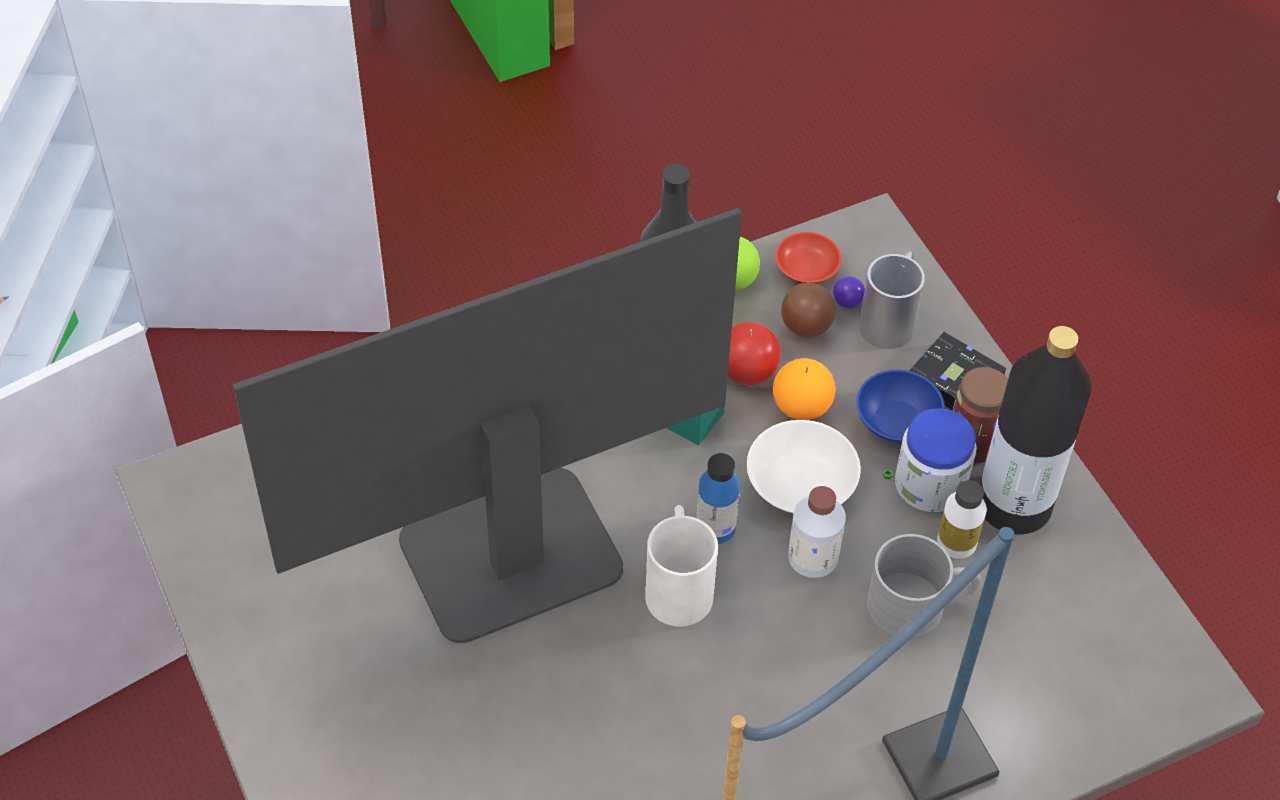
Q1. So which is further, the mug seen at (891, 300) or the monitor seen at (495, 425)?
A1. The mug.

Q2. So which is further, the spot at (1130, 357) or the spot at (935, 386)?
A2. The spot at (1130, 357).

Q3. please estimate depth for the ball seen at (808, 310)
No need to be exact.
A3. Around 2.5 m.

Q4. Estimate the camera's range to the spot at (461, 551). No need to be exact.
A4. Around 2.4 m.

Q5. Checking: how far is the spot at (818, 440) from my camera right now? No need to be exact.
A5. Around 2.4 m.

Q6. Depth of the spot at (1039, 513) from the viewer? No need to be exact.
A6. Around 2.4 m.

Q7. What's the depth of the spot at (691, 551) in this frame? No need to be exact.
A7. Around 2.3 m.

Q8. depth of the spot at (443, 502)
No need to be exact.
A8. Around 2.2 m.

